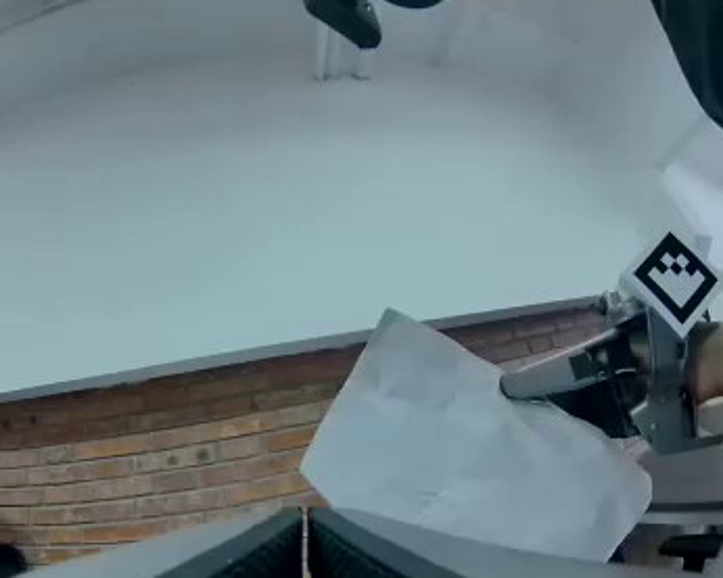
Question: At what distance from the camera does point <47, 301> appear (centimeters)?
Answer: 64.9 cm

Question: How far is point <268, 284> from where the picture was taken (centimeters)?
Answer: 83.3 cm

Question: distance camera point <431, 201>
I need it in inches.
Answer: 45.6 in

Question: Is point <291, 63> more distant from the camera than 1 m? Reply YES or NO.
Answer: YES

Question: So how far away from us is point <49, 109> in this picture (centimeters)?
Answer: 113.2 cm

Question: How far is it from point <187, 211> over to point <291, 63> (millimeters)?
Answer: 1214 mm

